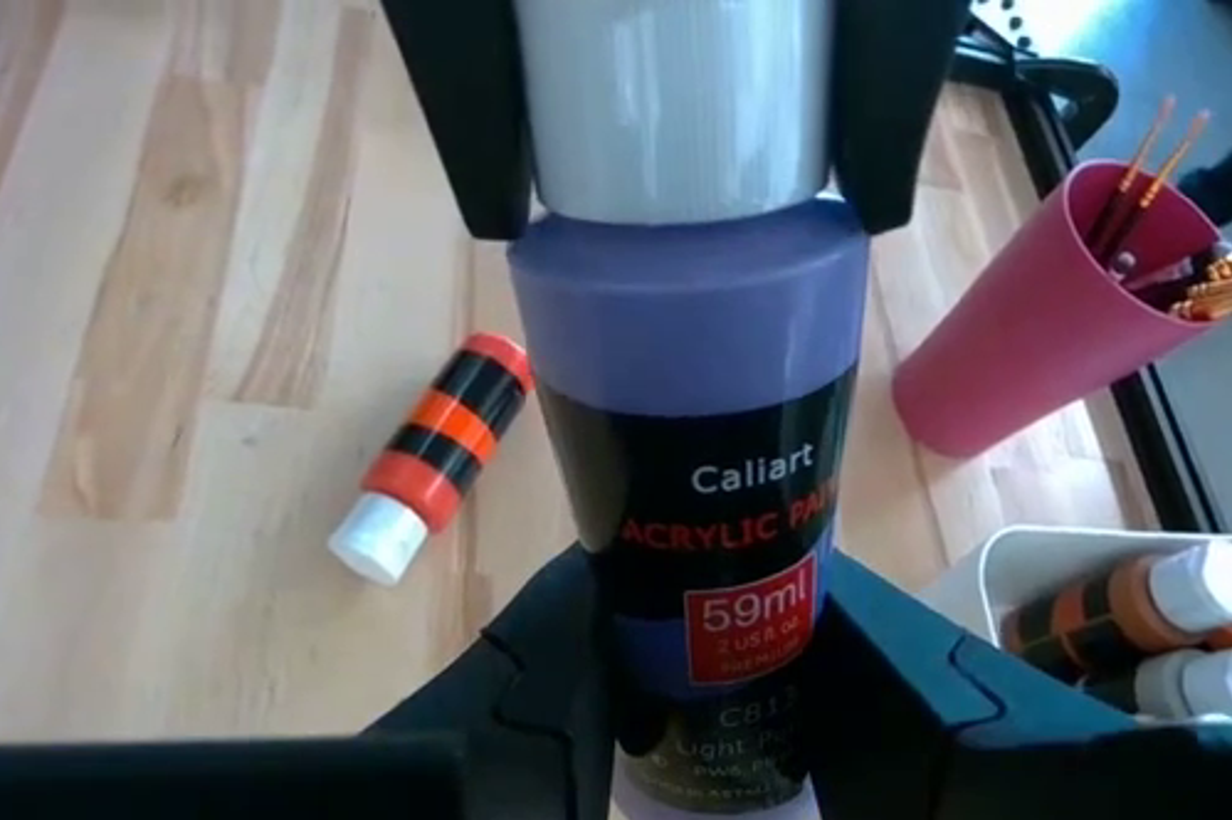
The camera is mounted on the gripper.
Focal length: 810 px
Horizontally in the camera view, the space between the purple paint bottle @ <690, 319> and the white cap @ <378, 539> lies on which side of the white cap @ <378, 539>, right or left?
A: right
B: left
A
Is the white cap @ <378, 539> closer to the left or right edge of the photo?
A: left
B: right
A
